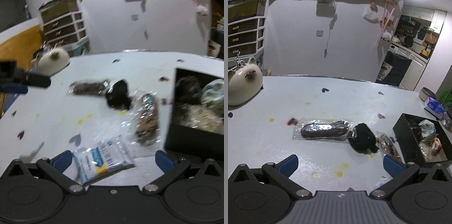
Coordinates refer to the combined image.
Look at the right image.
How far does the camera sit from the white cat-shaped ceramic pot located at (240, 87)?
About 30.2 cm.

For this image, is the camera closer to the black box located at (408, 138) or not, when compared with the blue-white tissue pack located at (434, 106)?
Yes.

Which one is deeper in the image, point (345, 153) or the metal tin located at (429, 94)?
The metal tin located at (429, 94).

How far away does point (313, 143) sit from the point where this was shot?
About 29.8 cm.

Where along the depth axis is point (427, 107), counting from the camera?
About 56.7 cm.

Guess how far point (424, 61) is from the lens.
About 172.0 cm.

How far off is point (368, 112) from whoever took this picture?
About 43.9 cm.

